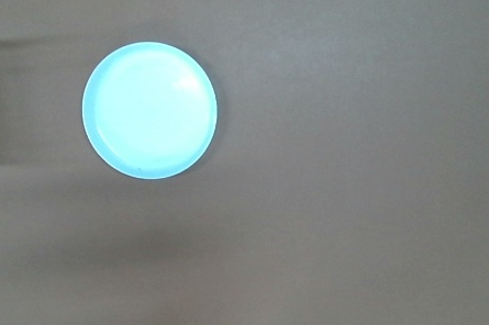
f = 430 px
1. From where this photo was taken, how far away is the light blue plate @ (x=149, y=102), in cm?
The depth is 59.4 cm.
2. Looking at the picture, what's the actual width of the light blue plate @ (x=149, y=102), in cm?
It's about 18.5 cm across.
